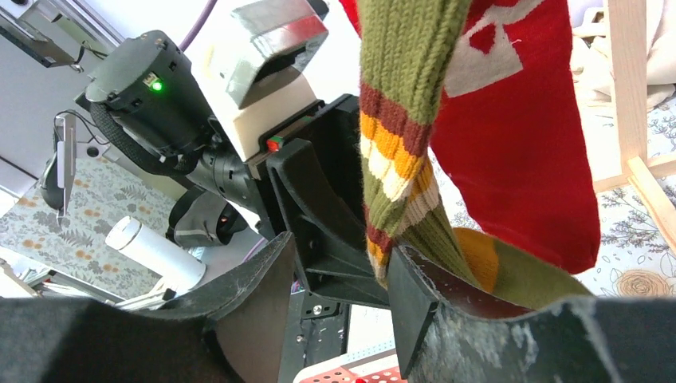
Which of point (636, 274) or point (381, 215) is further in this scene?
point (636, 274)

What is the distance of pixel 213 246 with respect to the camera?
85.8 centimetres

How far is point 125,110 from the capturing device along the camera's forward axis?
18.1 cm

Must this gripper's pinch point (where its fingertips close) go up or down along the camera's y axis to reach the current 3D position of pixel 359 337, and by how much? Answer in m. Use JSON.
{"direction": "down", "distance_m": 0.176}

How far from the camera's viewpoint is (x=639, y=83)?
0.30 metres

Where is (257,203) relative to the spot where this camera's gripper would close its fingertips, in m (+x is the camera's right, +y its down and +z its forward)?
(-0.045, -0.014, 0.037)

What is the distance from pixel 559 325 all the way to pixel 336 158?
169 millimetres

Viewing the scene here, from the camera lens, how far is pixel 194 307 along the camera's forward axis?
0.07 metres

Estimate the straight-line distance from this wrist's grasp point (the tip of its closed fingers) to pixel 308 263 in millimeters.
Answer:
57

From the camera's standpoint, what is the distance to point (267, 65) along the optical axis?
0.466 feet

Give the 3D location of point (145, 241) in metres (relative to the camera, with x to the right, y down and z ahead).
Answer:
(-0.409, 0.096, 0.715)

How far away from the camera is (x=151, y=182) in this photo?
7.652 ft

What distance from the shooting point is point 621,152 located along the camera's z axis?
1.176ft

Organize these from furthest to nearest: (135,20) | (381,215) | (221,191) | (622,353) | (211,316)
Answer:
(135,20) → (221,191) → (381,215) → (211,316) → (622,353)

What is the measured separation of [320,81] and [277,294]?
0.63 metres

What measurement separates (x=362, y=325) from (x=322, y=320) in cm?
7.2

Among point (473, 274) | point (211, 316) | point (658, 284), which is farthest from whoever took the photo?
point (658, 284)

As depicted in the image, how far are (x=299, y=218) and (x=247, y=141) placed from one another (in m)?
0.05

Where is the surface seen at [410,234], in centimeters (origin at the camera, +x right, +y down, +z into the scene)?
(2.7, 1.5, 13.4)

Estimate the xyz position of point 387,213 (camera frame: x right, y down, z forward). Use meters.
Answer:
(0.016, 0.006, 0.117)

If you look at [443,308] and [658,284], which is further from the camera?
[658,284]

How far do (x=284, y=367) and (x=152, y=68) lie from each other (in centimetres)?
45.7

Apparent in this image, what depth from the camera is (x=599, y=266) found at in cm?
35.8

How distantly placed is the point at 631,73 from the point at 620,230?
0.551 feet

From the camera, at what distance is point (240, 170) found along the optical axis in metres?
0.21

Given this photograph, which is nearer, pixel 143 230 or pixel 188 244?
pixel 143 230

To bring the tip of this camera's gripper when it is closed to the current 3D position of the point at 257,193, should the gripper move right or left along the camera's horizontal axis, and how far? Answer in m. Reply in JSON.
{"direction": "left", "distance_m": 0.042}
